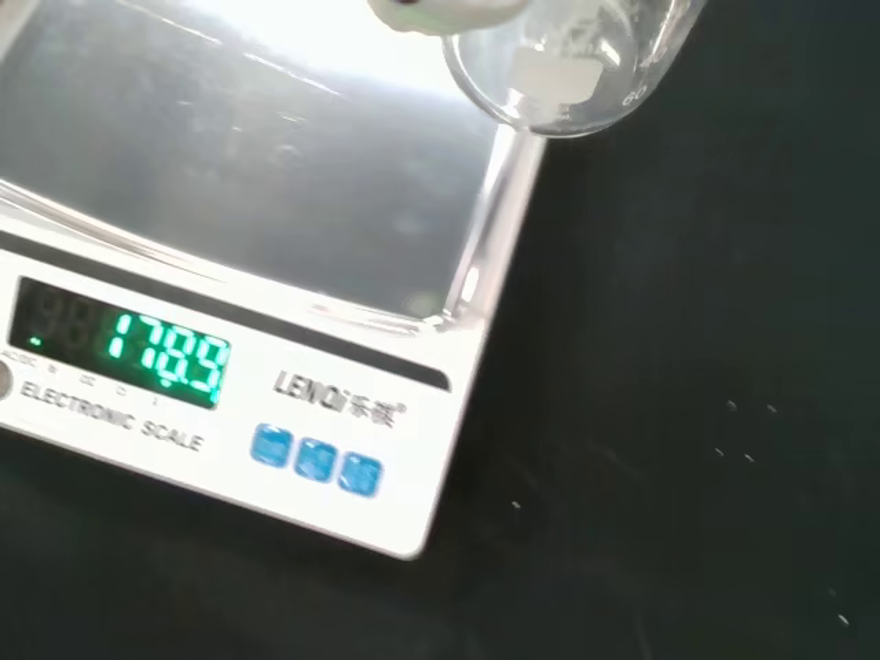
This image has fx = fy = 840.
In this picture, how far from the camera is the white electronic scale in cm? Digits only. 27.3
